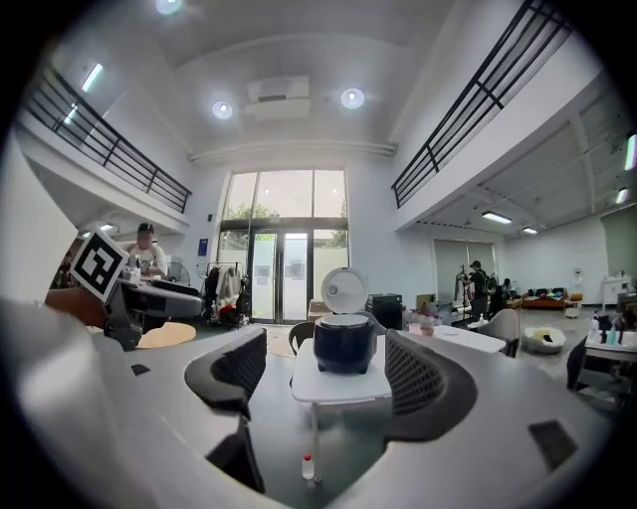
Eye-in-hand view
Give me the depth of the cooker located at x=344, y=344. 0.56 m.
Where along the depth axis is the spot at x=307, y=355, counting from the camera? 0.75 m.
For this image, determine the depth of the spot at x=422, y=330. 0.93 m.
camera to the spot at x=244, y=185 distance pls 4.54 m.
What's the z-distance of the spot at x=304, y=193 from the camera? 4.48 m.
What is the distance between the camera and the spot at x=420, y=168? 2.93 m.
